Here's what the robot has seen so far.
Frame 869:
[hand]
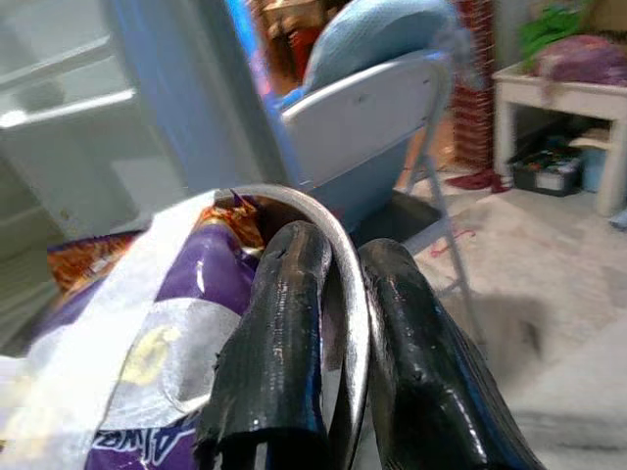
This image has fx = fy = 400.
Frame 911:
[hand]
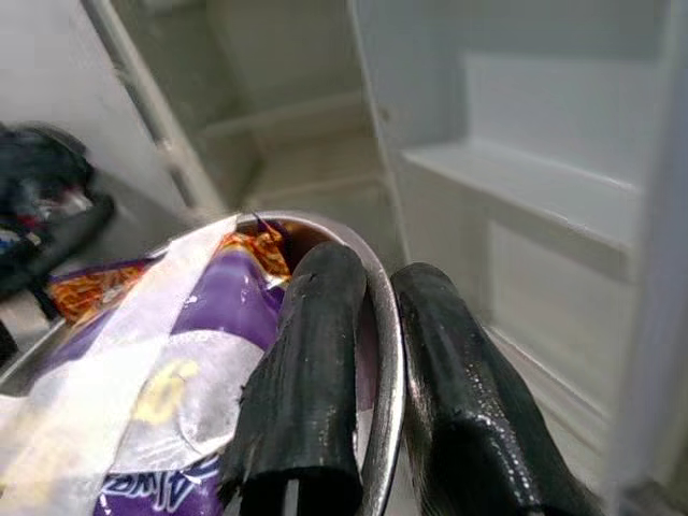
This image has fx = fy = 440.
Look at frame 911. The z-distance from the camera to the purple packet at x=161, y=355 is 11.1 centimeters.
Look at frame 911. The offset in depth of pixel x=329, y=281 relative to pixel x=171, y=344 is -3.2 centimeters.
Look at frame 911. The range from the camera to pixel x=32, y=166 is 104.8 centimeters.
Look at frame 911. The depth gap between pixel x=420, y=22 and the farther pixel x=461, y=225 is 11.8 centimeters.
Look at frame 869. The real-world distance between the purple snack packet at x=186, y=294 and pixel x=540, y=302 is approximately 112.5 centimeters.
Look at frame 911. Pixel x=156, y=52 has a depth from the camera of 68.8 centimeters.
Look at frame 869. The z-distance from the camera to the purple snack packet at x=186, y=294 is 11.2 centimeters.
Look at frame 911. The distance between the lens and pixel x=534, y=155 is 42.2 centimeters.
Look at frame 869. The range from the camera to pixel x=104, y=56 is 35.5 centimeters.
